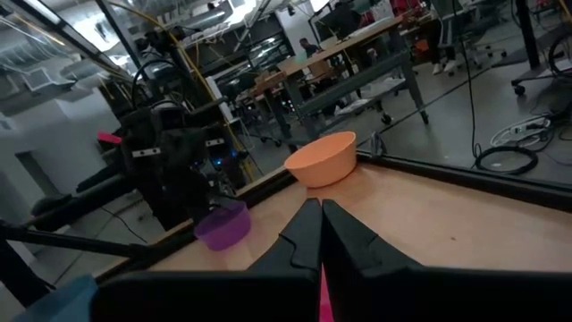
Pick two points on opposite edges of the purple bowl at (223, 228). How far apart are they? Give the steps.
Physical size ≈ 10.3 cm
Edge pixels: (205, 243), (246, 208)
Size in pixels = sqrt((246 - 205)^2 + (243 - 208)^2) = 54 px
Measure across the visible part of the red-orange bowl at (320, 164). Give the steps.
Physical size ≈ 14.1 cm
Edge pixels: (294, 175), (355, 147)
Size in pixels = sqrt((355 - 294)^2 + (175 - 147)^2) = 67 px
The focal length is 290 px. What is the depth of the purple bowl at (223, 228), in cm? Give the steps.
Distance = focal length * physical size / size in pixels = 290 * 10.3 / 54 = 55.3 cm
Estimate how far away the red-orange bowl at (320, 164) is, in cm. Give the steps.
Distance = focal length * physical size / size in pixels = 290 * 14.1 / 67 = 61.0 cm
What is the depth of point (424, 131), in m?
2.63
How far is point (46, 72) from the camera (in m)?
4.17
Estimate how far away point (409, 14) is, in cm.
395.5
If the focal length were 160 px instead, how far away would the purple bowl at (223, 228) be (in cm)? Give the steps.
Distance = focal length * physical size / size in pixels = 160 * 10.3 / 54 = 30.5 cm
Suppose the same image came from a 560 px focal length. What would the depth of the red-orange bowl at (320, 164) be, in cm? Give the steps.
Distance = focal length * physical size / size in pixels = 560 * 14.1 / 67 = 117.9 cm
